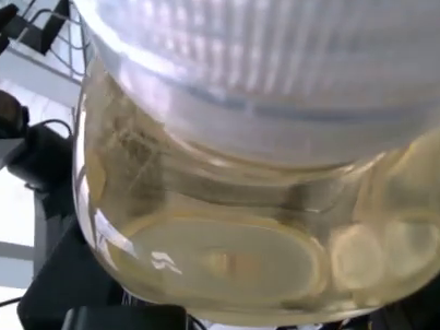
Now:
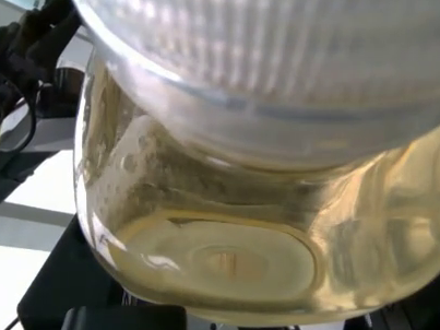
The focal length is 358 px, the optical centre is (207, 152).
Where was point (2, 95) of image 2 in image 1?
out of view
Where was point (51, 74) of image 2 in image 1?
out of view
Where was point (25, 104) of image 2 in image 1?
out of view
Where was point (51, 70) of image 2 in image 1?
out of view
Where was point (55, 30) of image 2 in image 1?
out of view
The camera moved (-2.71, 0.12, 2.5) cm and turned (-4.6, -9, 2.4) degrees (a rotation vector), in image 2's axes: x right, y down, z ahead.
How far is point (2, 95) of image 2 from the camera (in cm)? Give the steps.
Match in image 1: out of view, so can't triangulate
Depth ≈ 42.2 cm
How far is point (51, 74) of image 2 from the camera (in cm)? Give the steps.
Match in image 1: out of view, so can't triangulate
Depth ≈ 40.6 cm
